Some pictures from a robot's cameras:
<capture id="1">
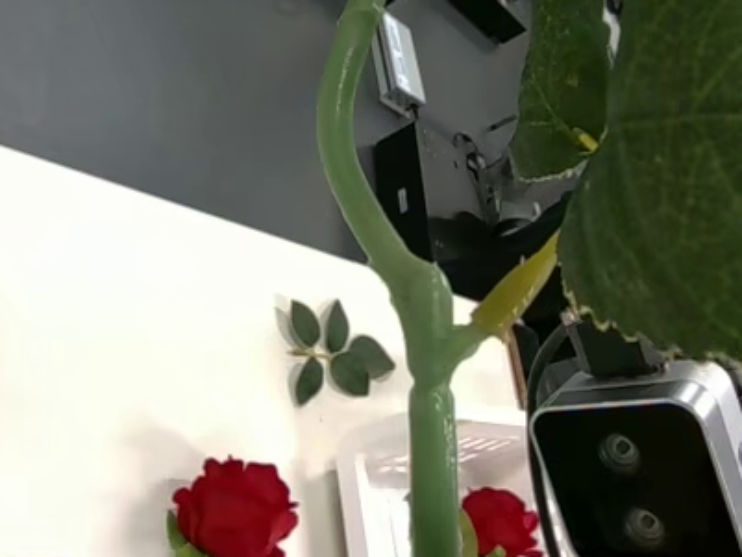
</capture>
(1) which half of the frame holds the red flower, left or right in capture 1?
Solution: left
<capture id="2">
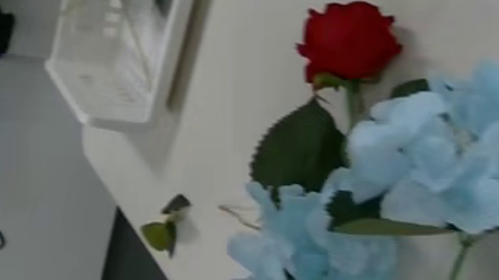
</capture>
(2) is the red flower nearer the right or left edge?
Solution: right
